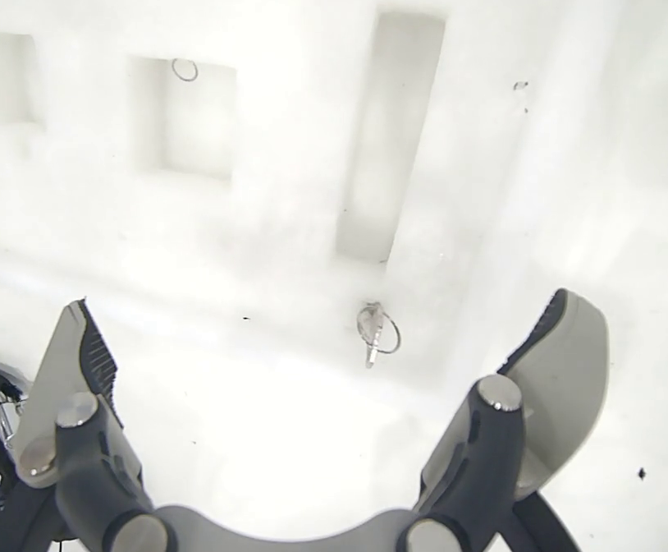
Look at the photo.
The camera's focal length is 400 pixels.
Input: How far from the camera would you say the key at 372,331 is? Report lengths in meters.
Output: 0.178 m
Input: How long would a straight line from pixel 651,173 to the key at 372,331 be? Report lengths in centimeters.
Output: 13.0 cm
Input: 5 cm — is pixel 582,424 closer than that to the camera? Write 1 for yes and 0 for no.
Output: 0
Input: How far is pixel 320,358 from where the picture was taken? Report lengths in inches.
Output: 7.5 in
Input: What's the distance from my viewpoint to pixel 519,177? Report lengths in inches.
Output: 5.7 in
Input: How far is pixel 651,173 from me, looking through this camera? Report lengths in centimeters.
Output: 15.8 cm
